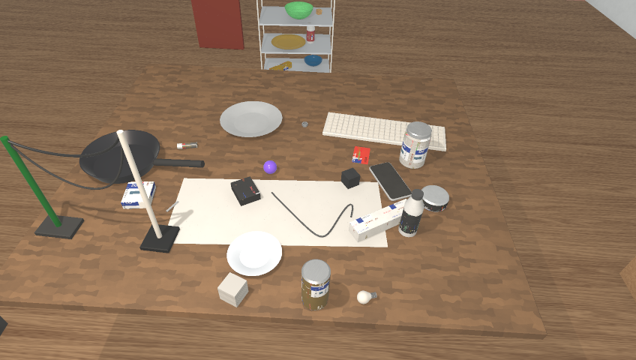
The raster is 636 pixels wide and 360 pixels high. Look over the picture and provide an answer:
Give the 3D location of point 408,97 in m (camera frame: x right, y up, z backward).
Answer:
(0.367, 0.333, -1.667)

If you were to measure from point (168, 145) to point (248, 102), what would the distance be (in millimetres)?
347

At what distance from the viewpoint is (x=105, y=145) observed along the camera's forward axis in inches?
53.74

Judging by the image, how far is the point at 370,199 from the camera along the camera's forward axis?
124.7 cm

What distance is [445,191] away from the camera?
123.3 cm

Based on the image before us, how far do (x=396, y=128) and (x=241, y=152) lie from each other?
56.0 centimetres

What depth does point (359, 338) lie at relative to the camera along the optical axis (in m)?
1.87

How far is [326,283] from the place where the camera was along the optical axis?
0.91 meters

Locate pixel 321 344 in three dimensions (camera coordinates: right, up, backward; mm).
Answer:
(15, -739, -1843)

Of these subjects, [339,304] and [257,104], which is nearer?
[339,304]

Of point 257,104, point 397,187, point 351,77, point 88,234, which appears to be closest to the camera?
point 88,234

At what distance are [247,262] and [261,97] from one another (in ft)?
2.60

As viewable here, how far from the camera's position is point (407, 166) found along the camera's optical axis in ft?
4.42

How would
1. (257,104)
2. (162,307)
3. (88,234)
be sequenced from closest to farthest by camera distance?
1. (162,307)
2. (88,234)
3. (257,104)

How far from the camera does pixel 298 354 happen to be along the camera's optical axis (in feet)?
5.93

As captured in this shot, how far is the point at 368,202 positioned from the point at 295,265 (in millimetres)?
309

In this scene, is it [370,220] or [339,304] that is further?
[370,220]

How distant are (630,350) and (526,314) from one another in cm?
134.6

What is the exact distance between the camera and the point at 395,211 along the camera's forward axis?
3.825 ft

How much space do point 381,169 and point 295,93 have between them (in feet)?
1.79

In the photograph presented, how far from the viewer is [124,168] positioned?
4.302 ft

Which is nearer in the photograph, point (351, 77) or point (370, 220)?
point (370, 220)

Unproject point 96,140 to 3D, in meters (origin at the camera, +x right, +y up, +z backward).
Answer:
(-0.726, 0.129, -1.345)
